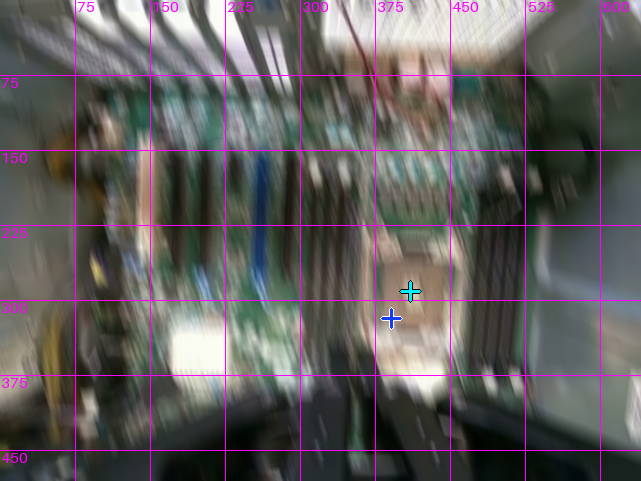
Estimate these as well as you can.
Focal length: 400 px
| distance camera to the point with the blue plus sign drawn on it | 30 cm |
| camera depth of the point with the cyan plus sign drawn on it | 30 cm |
